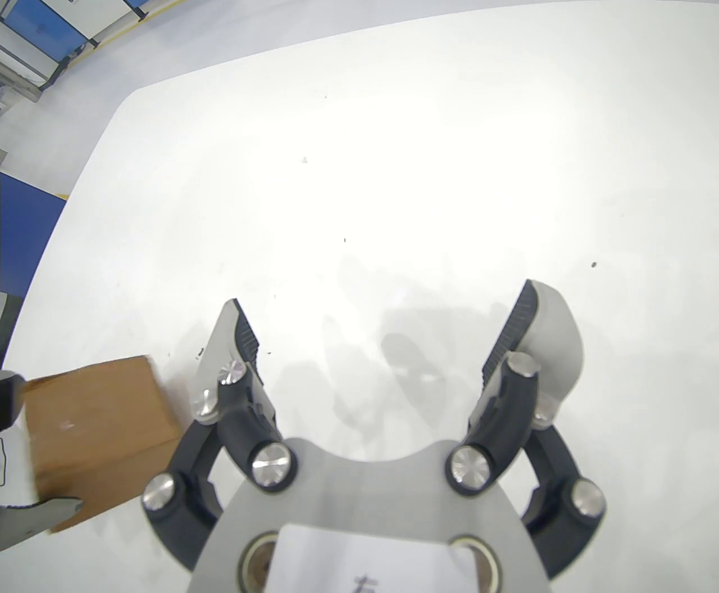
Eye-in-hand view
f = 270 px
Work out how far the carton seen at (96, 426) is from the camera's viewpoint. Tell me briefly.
The carton seen at (96, 426) lies at roughly 6.5 in from the camera.

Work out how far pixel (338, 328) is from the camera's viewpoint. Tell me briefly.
Pixel (338, 328) lies at roughly 8.1 in from the camera.

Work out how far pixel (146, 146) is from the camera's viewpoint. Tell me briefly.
Pixel (146, 146) lies at roughly 15.7 in from the camera.

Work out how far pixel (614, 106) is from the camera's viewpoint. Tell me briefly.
Pixel (614, 106) lies at roughly 7.3 in from the camera.

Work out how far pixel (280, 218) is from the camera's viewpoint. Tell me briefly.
Pixel (280, 218) lies at roughly 10.2 in from the camera.

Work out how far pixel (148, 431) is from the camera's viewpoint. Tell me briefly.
Pixel (148, 431) lies at roughly 7.2 in from the camera.

